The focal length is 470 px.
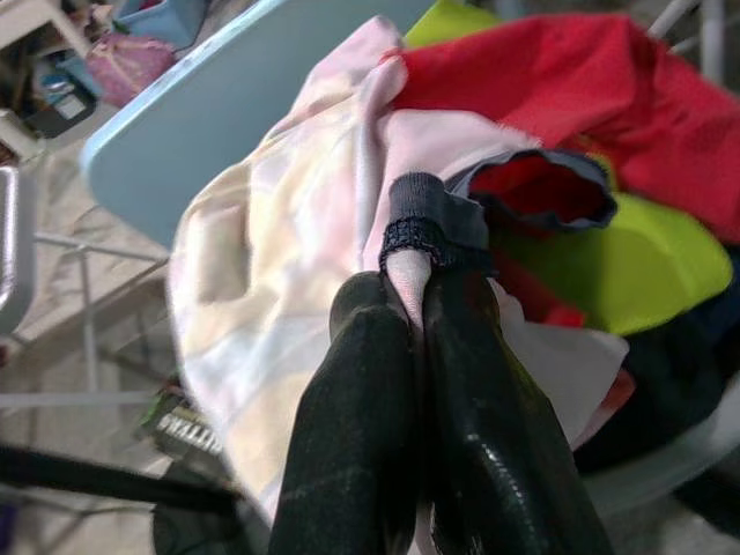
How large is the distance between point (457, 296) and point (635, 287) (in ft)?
0.482

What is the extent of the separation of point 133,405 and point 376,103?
3.098 feet

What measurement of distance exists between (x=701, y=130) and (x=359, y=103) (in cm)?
17.5

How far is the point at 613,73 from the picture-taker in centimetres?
24.8

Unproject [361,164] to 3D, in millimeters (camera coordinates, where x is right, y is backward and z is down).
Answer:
(-5, -208, -51)

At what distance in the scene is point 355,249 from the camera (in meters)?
0.194

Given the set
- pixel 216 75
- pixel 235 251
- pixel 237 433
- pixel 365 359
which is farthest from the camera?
pixel 216 75

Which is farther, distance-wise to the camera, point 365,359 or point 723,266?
point 723,266

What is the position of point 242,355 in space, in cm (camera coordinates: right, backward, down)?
(-5.3, -19.0, 3.1)

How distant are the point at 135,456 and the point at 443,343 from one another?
1017 millimetres

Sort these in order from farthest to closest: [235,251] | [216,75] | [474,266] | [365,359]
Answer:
[216,75], [235,251], [474,266], [365,359]

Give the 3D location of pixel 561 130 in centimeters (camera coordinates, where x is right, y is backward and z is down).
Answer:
(9.6, -23.6, -7.6)

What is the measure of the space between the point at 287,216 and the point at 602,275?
14.7cm

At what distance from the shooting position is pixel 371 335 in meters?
0.066

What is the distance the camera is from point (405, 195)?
0.313ft

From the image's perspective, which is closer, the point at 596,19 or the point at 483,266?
the point at 483,266

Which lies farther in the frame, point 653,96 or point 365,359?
point 653,96

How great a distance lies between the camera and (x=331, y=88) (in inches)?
11.61

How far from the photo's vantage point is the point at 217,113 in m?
0.371

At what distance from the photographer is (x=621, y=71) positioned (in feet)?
0.813

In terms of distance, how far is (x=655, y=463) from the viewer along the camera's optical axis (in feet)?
0.635

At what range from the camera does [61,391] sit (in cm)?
105.0

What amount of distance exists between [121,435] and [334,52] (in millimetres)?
909
